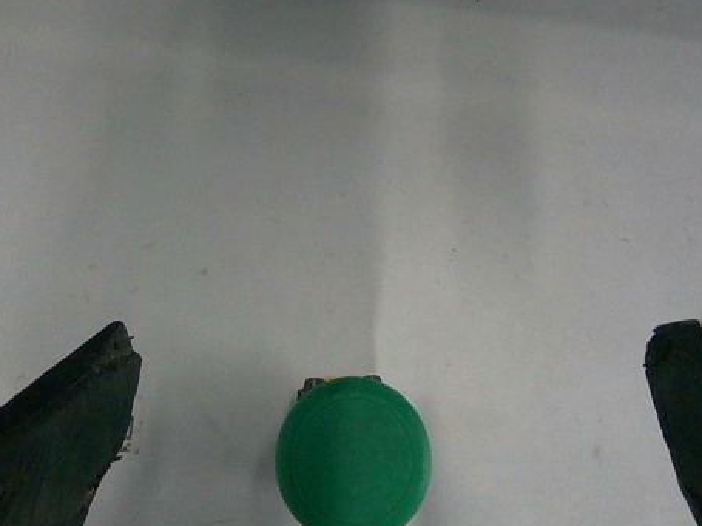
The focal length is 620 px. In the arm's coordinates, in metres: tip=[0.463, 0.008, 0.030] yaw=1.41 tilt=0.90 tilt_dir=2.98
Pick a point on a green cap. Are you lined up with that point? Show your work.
Green cap: at (354, 460)
Going straight down, the gripper lands at: (369, 373)
Error right in the image ≈ -0.003 m
Error up in the image ≈ -0.020 m
Image right, in the arm's axes = (cos(yaw), sin(yaw)) = (cos(1.41), sin(1.41)) = (0.160, 0.987)
Image up, in the arm's axes = (-sin(yaw), cos(yaw)) = (-0.987, 0.160)
Move = error right × image right + error up × image up = -0.003 × (0.160, 0.987) + (-0.020) × (-0.987, 0.160) = (0.019, -0.006) m
Target = tip + move = (0.463, 0.008) + (0.019, -0.006) = (0.482, 0.002) m
Length of the move = √(0.019² + (-0.006)²) = 0.01992 m
Lined up (within 0.02 m)? 0.01992 < 0.02, so yes
